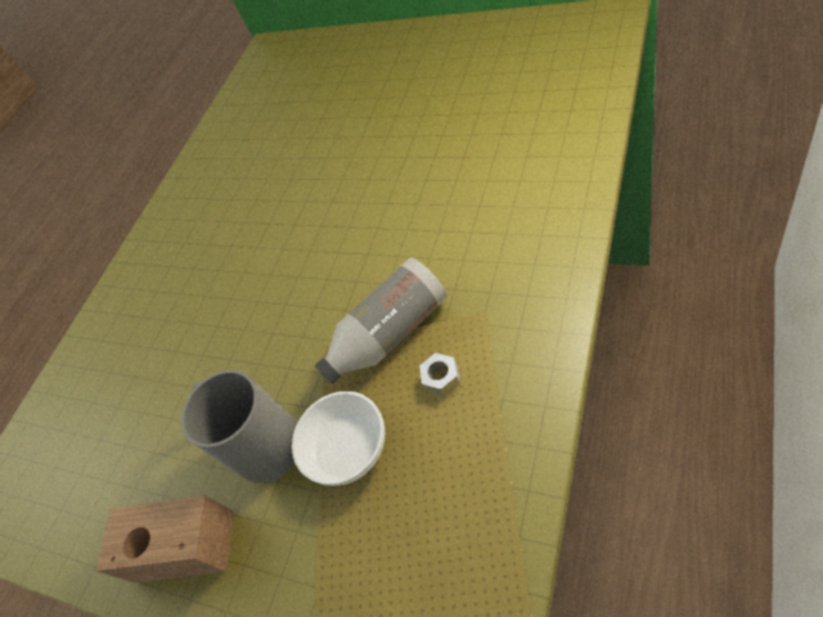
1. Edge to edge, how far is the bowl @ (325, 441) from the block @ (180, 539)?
92 millimeters
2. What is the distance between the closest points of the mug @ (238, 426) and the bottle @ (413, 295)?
57 millimeters
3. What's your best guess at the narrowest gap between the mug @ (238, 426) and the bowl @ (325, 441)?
6 millimeters
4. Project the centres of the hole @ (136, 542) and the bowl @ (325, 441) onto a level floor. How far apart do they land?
222 millimeters
